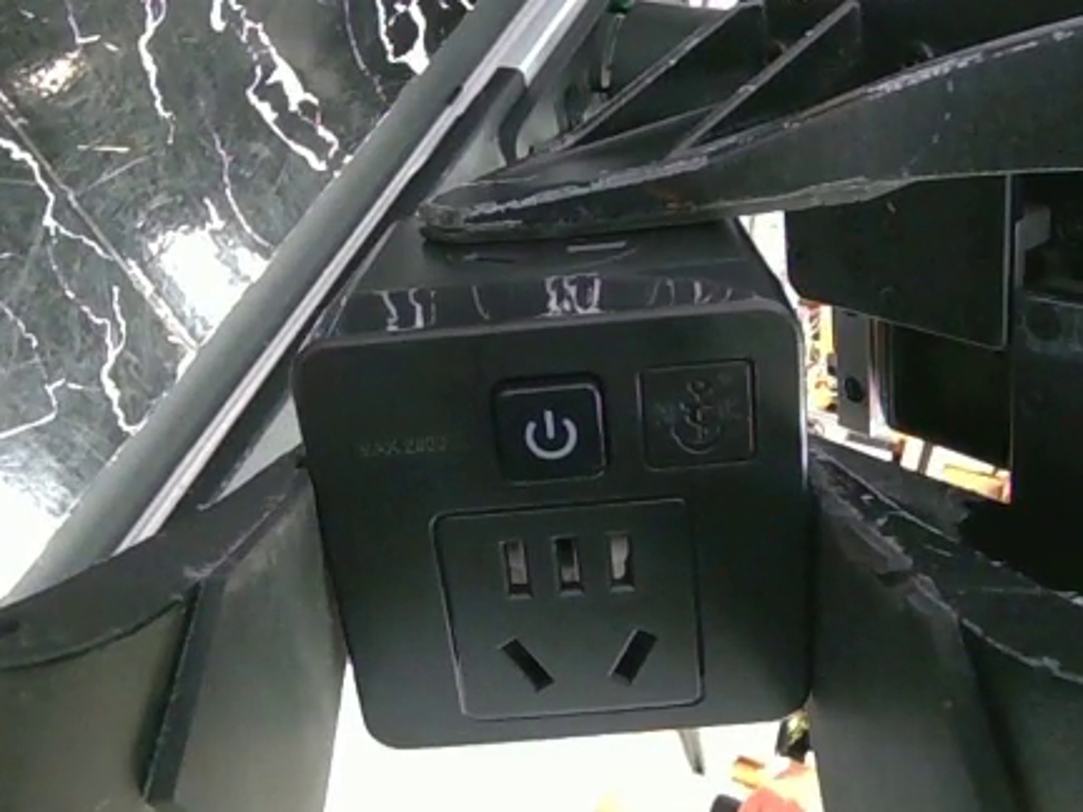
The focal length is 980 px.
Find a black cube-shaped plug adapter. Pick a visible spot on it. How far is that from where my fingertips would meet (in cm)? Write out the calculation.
Where the fingertips would meet: pixel (577, 452), depth ≈ 14.9 cm
Black cube-shaped plug adapter: pixel (555, 429), depth ≈ 11.3 cm
Forward = object depth - fingertip depth = 11.3 - 14.9 = -3.6 cm
Right of the fingertips ≈ -0.2 cm
Down from the fingertips ≈ -0.7 cm
Straight-line distance = √(forward² + right² + down²) = √((-3.6)² + (-0.2)² + (-0.7)²) = 3.7 cm
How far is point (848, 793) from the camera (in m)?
0.103
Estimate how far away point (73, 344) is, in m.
0.251
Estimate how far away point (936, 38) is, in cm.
15.6
